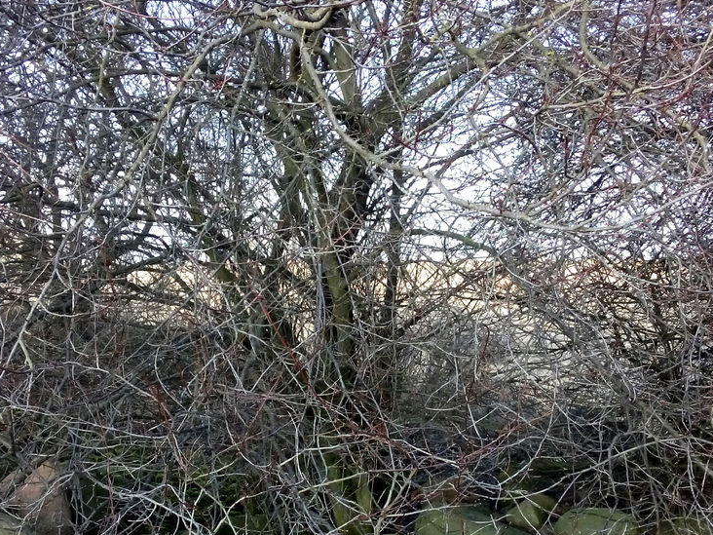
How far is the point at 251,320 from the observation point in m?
4.58

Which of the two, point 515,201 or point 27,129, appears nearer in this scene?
point 515,201

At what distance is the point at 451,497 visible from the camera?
4926 mm

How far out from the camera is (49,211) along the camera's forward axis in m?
4.57

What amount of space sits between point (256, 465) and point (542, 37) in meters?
2.32

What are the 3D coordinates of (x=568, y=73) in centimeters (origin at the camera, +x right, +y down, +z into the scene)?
(98, -89, 411)

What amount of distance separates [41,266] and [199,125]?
1093mm

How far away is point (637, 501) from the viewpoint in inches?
192

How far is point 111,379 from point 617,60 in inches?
110

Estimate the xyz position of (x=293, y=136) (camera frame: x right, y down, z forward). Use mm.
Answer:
(-336, -696, 4795)

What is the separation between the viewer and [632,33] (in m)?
4.17

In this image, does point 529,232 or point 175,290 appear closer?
point 529,232

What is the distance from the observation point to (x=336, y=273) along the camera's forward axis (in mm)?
4683

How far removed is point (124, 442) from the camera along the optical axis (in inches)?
171

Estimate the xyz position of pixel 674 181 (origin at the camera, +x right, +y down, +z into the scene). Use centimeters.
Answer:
(133, -36, 367)

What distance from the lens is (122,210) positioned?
4385 millimetres

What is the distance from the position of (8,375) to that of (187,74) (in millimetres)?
1658

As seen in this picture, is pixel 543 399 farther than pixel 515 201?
Yes

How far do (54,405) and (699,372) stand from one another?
10.5 ft

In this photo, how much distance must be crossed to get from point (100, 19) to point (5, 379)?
1846 mm

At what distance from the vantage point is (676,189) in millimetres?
3839
